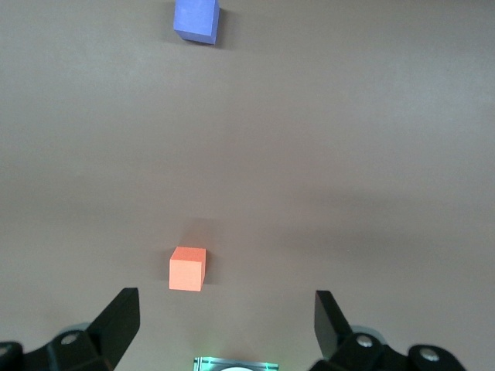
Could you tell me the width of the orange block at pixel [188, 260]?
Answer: About 7 centimeters
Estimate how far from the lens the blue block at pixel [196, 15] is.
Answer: About 45 centimeters
